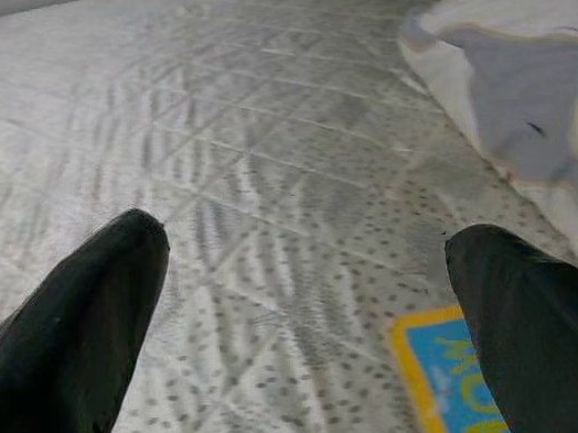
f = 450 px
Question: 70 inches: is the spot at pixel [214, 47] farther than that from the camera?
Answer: No

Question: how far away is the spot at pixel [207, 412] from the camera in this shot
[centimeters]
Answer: Roughly 36.8 centimeters from the viewpoint.

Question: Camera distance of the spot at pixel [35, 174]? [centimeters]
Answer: Close to 63.7 centimeters.

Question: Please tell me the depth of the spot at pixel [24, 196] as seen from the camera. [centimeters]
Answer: 60.2 centimeters or so.

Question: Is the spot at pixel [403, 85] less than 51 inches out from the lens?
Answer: Yes

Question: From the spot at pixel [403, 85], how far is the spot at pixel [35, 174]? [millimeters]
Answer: roughly 562 millimeters

